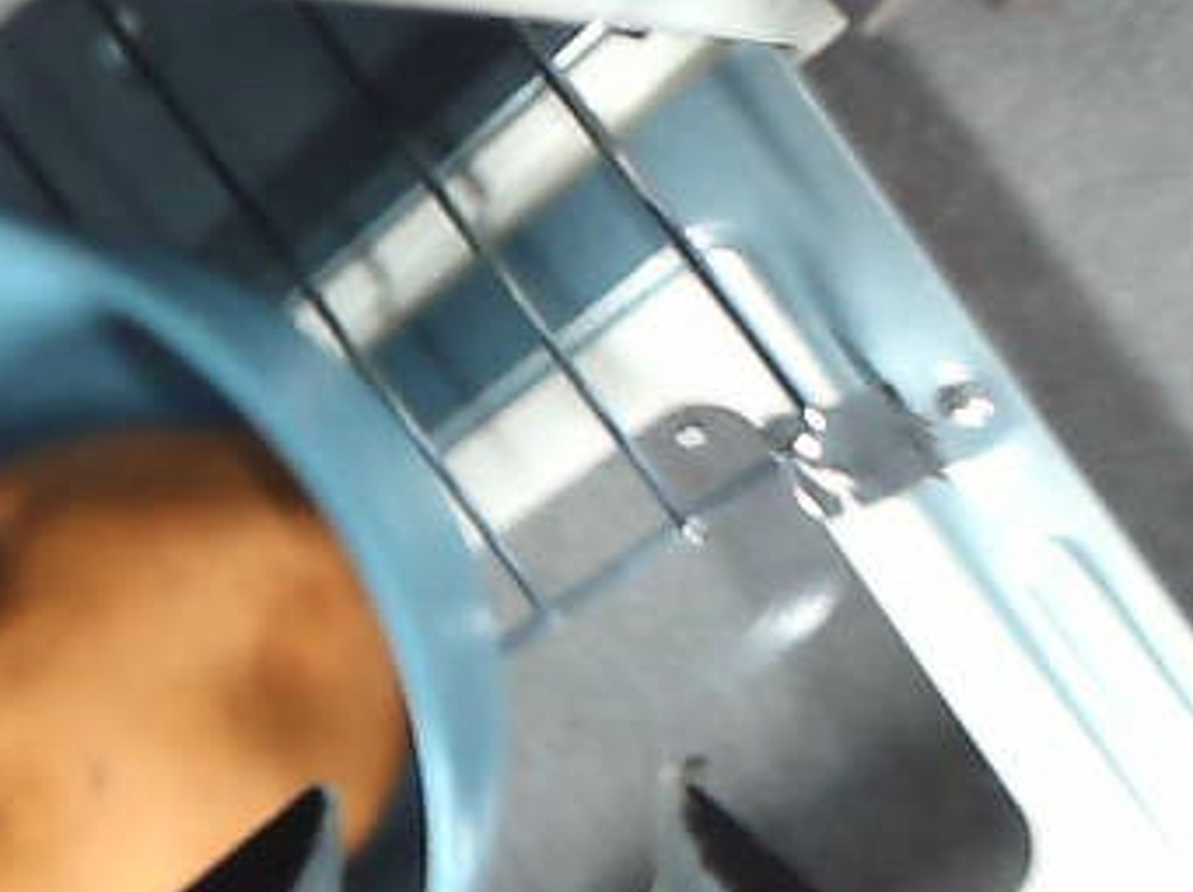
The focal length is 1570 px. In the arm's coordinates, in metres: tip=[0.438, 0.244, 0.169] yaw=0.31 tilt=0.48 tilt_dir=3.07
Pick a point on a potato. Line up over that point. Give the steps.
Potato: pixel (36, 757)
Spot straight below the gripper: (838, 567)
Gap right in the image ≈ -0.057 m
Gap up in the image ≈ -0.006 m
Image right, in the arm's axes = (cos(yaw), sin(yaw)) = (cos(0.31), sin(0.31)) = (0.952, 0.305)
Image up, in the arm's axes = (-sin(yaw), cos(yaw)) = (-0.305, 0.952)
Move = gap right × image right + gap up × image up = -0.057 × (0.952, 0.305) + (-0.006) × (-0.305, 0.952) = (-0.052, -0.023) m
Target = tip + move = (0.438, 0.244) + (-0.052, -0.023) = (0.386, 0.221) m
Distance to move = √((-0.052)² + (-0.023)²) = 0.057 m
Already lined up (within 0.02 m)? 0.057 ≥ 0.02, so no
